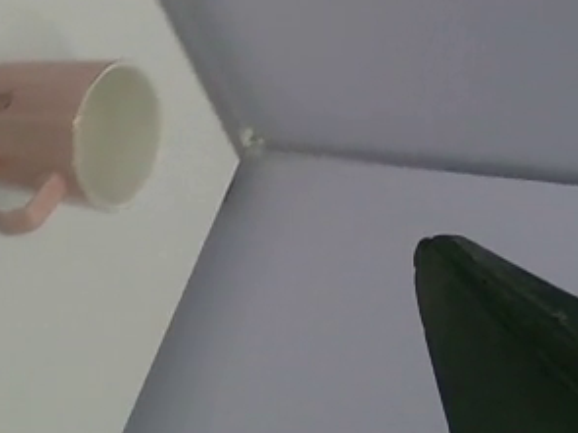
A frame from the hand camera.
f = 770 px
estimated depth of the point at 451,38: 61.8 centimetres.
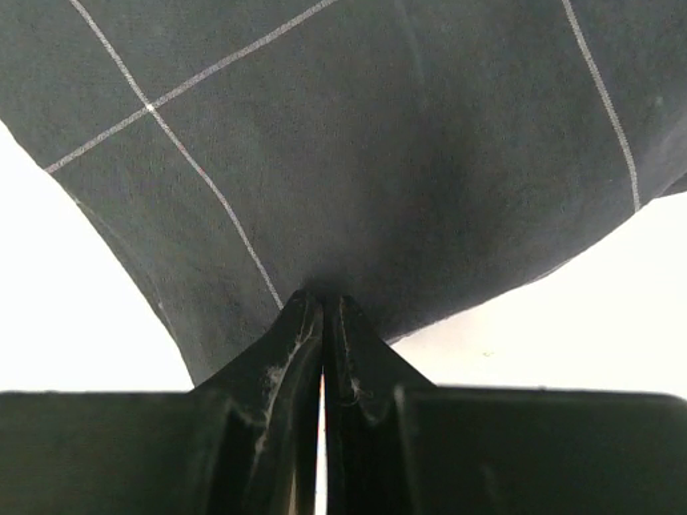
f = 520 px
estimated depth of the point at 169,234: 15.1 centimetres.
